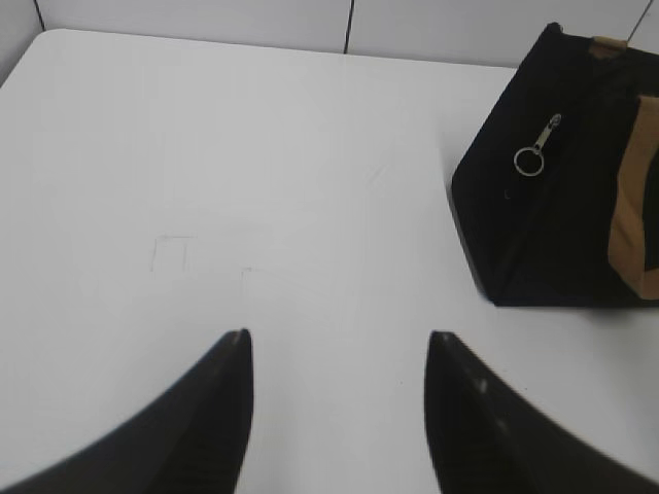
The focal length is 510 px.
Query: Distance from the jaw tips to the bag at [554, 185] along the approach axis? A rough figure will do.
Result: 26 centimeters
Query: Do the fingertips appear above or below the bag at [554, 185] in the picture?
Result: below
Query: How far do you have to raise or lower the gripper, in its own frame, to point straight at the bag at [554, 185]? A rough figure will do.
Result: down 3 centimeters
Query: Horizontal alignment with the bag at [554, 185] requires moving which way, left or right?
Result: right
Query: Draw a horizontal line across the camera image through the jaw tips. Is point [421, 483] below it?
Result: yes
